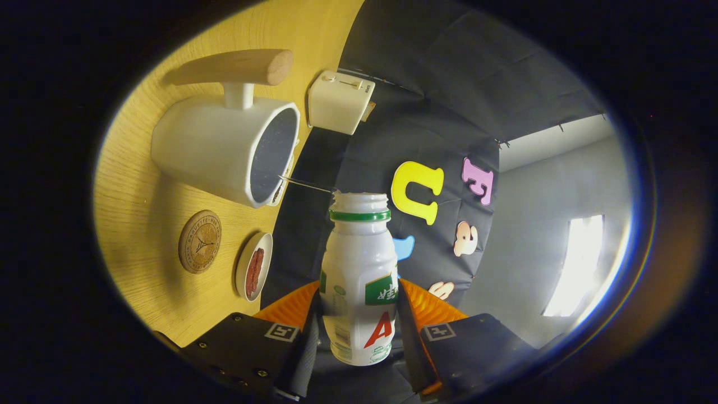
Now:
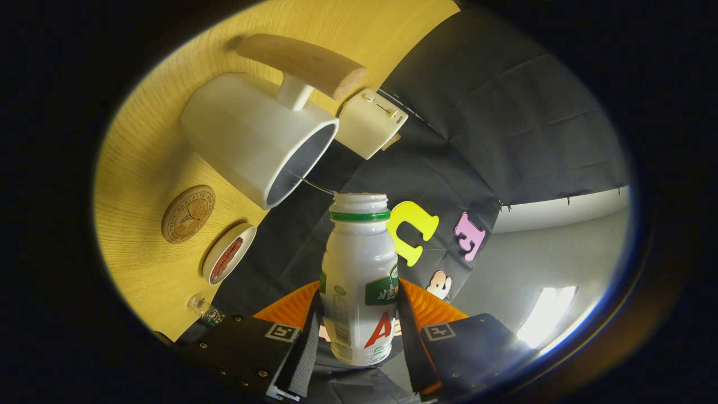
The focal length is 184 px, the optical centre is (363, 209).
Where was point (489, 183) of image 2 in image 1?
[480, 125]
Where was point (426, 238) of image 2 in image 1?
[437, 192]
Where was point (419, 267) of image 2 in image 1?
[439, 223]
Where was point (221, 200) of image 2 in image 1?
[226, 219]
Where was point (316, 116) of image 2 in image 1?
[266, 107]
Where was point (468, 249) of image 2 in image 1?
[481, 193]
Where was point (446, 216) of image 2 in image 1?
[449, 166]
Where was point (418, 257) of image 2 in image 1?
[435, 214]
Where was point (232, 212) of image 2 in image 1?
[241, 227]
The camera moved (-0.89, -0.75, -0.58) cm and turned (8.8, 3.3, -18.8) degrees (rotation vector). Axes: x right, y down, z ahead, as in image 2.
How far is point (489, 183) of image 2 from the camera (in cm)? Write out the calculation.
In image 1: (480, 125)
Lens distortion: too large to triangulate
Estimated depth ≈ 136.9 cm
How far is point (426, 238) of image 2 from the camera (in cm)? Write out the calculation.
In image 1: (437, 192)
Lens distortion: small
Without the rotation = (437, 192) rotated by (-8.8, -3.3, 18.8) degrees = (423, 243)
Parallax in y = 243 - 238 = 5 px, too small to triangulate
Estimated depth ≈ 108.9 cm
